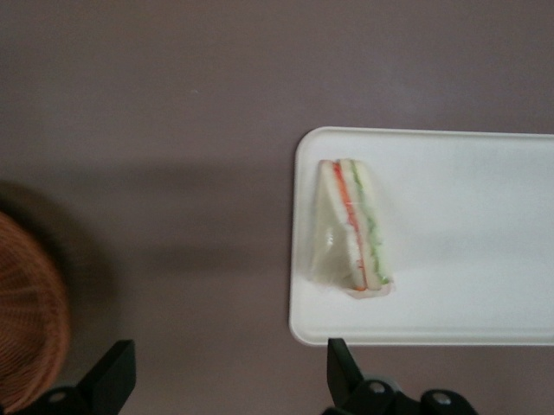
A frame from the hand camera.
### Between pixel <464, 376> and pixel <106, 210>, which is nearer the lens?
pixel <106, 210>

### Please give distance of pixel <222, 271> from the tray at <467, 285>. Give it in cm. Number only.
30.4

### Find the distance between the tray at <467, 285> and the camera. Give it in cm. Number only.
41.7

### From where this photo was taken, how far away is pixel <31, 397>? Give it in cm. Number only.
37.0

